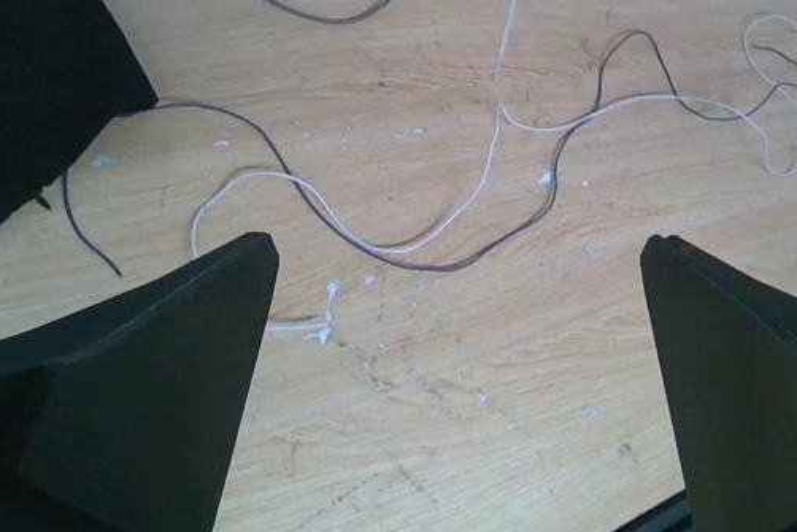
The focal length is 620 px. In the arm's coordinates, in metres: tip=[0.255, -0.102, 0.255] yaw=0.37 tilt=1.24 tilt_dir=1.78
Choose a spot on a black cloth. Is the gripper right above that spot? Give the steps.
Black cloth: pixel (43, 67)
Where the gripper would land: (274, 334)
Offset right in the image ≈ -0.135 m
Offset up in the image ≈ 0.130 m
Image right, in the arm's axes = (cos(yaw), sin(yaw)) = (cos(0.37), sin(0.37)) = (0.932, 0.362)
Image up, in the arm's axes = (-sin(yaw), cos(yaw)) = (-0.362, 0.932)
Move = offset right × image right + offset up × image up = -0.135 × (0.932, 0.362) + 0.130 × (-0.362, 0.932) = (-0.173, 0.072) m
Goal = tip + move = (0.255, -0.102) + (-0.173, 0.072) = (0.082, -0.030) m
Distance to move = √((-0.173)² + 0.072²) = 0.187 m
Lined up (within 0.02 m)? 0.187 ≥ 0.02, so no
